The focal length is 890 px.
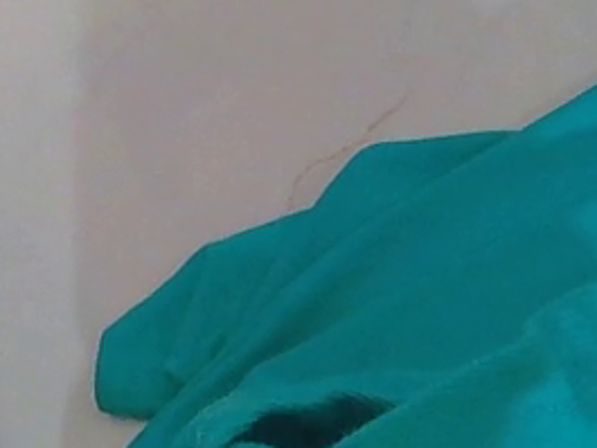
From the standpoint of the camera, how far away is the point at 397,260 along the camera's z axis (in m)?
0.39

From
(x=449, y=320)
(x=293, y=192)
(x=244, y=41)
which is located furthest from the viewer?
(x=244, y=41)

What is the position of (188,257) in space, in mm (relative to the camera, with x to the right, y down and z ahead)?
(-53, 16, 424)

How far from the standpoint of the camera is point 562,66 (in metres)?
0.44

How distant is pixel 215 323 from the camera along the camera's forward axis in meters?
0.39

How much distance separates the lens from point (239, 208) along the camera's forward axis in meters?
0.43

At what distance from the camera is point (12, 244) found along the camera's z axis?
44.8 cm

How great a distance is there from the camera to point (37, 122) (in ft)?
1.60

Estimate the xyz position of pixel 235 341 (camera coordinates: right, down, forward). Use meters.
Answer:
(-0.027, 0.050, 0.380)

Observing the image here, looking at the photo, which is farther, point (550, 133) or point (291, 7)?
point (291, 7)

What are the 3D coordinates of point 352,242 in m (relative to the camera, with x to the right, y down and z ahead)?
(0.023, 0.007, 0.390)

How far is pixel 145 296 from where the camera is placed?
0.42 metres

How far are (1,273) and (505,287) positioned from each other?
245 mm

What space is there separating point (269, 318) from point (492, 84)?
165mm

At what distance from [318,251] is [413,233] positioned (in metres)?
0.04

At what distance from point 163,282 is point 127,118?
106 millimetres

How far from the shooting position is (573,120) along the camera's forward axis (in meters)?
0.40

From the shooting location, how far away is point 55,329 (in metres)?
0.42

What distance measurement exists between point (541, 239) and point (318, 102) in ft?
0.46

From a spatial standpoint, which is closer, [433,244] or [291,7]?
[433,244]

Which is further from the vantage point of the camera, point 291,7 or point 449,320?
point 291,7

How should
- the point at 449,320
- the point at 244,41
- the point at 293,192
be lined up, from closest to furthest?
the point at 449,320, the point at 293,192, the point at 244,41
